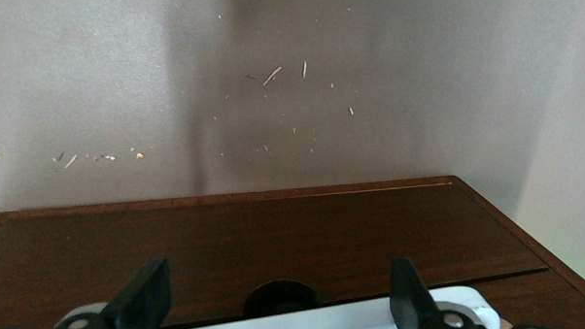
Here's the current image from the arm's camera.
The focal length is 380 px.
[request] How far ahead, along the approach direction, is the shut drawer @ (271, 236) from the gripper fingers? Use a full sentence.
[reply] The approach depth from the fingertips to the shut drawer @ (271, 236) is about 80 mm.
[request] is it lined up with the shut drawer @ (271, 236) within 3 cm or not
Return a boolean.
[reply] True
